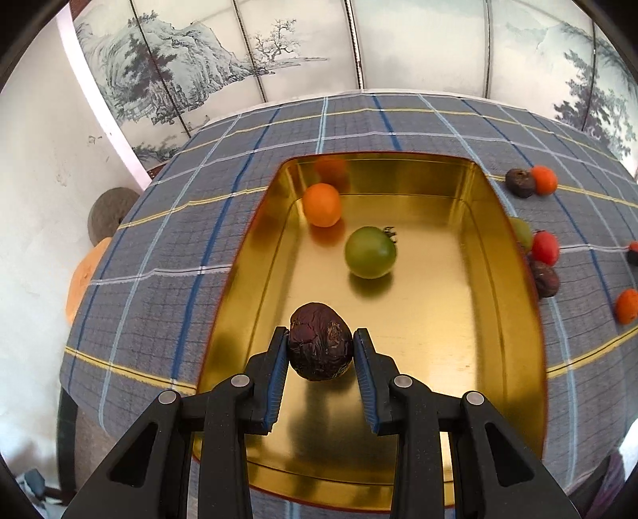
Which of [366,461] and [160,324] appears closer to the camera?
[366,461]

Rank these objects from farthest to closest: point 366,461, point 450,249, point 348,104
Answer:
point 348,104, point 450,249, point 366,461

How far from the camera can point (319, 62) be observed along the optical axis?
675 mm

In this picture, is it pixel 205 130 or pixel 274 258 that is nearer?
pixel 274 258

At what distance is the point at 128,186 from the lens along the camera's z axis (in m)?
1.224

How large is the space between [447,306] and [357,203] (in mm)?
123

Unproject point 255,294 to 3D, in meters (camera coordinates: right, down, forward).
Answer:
(-0.045, 0.017, 0.169)

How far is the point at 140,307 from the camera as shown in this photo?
8.02 inches

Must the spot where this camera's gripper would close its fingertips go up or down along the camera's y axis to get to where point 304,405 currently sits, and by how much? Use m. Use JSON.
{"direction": "down", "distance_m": 0.048}

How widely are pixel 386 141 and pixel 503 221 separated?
213 millimetres

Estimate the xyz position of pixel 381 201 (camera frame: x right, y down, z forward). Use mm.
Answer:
(59, -65, 220)

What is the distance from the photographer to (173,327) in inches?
7.26

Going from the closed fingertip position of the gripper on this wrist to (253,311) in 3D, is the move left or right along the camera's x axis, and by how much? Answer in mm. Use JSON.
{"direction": "left", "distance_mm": 46}

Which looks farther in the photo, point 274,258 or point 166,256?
point 166,256

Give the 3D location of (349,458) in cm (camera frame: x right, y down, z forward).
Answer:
(1.8, 11.0, 11.2)

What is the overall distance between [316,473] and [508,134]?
51.4cm

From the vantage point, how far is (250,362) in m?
0.091

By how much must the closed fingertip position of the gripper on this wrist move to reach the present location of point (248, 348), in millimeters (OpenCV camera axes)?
(-48, 18, 26)

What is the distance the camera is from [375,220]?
0.683ft

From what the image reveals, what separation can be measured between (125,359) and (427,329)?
26.6cm

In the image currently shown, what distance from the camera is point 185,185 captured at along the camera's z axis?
1.070ft

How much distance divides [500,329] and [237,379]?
0.162m

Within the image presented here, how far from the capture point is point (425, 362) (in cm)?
13.7

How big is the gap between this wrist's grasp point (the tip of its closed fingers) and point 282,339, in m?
0.030

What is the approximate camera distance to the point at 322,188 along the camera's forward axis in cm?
19.4

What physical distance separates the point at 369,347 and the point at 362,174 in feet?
0.530

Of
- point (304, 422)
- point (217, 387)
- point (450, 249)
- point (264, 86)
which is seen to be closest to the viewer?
point (217, 387)
